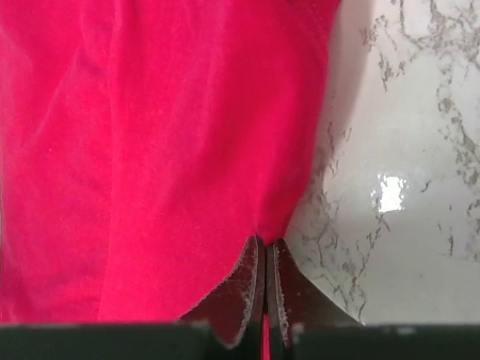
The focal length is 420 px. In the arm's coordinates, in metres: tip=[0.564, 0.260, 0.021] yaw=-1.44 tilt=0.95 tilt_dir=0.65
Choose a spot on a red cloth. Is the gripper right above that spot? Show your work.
Red cloth: at (150, 62)
Spot straight below the gripper: (277, 243)
Gap right in the picture ≈ -0.054 m
Gap up in the picture ≈ 0.071 m
Picture right, in the arm's axes = (cos(yaw), sin(yaw)) = (cos(-1.44), sin(-1.44)) = (0.130, -0.991)
Picture up, in the arm's axes = (-sin(yaw), cos(yaw)) = (0.991, 0.130)
Move = gap right × picture right + gap up × picture up = -0.054 × (0.130, -0.991) + 0.071 × (0.991, 0.130) = (0.063, 0.063) m
Goal = tip + move = (0.564, 0.260) + (0.063, 0.063) = (0.627, 0.323) m
Length of the move = √(0.063² + 0.063²) = 0.089 m
Lined up (within 0.02 m)? 0.089 ≥ 0.02, so no
